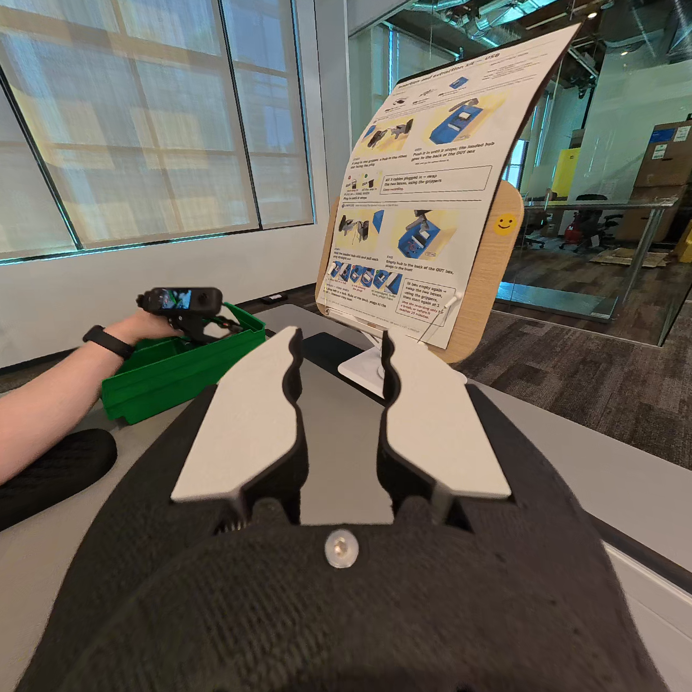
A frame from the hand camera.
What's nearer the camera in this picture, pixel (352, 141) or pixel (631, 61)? Pixel (352, 141) is nearer.
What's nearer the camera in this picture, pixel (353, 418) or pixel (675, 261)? Pixel (353, 418) is nearer.
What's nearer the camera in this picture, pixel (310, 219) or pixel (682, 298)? Pixel (682, 298) is nearer.
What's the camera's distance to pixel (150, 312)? Around 0.46m.
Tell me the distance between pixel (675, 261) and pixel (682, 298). I get 3.20m.
